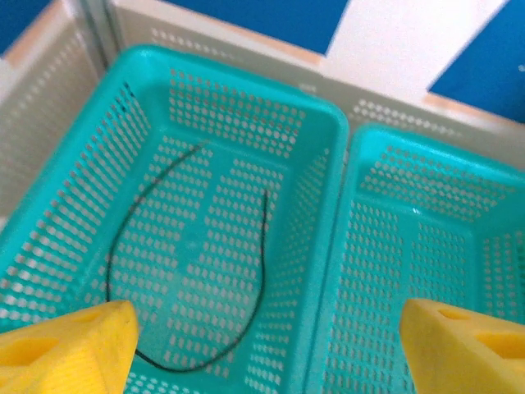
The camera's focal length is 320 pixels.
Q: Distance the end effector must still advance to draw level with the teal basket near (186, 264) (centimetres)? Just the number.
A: 22.8
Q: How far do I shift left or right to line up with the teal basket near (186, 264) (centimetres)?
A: left: 9.0
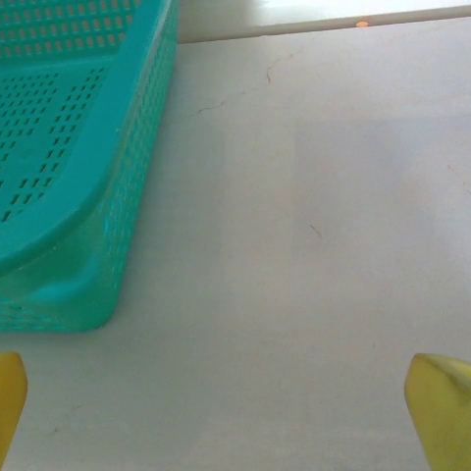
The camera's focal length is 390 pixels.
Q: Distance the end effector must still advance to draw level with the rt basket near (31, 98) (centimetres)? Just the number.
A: 28.4
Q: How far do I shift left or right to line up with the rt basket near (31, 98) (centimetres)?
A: left: 16.1
